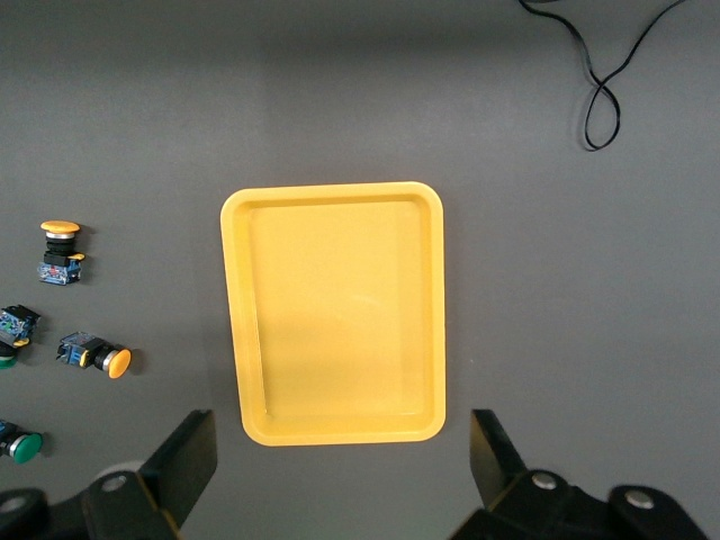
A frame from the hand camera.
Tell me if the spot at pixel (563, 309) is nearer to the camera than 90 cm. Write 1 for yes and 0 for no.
1

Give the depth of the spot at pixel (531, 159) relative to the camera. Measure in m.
I'd say 0.528 m.

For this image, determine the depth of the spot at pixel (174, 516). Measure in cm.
Close to 12.1 cm.

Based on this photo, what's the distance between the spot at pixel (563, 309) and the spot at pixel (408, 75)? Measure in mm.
roughly 351 mm

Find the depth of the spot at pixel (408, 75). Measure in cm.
It's roughly 51.5 cm from the lens.

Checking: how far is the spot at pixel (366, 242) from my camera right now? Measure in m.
It's 0.549 m away.

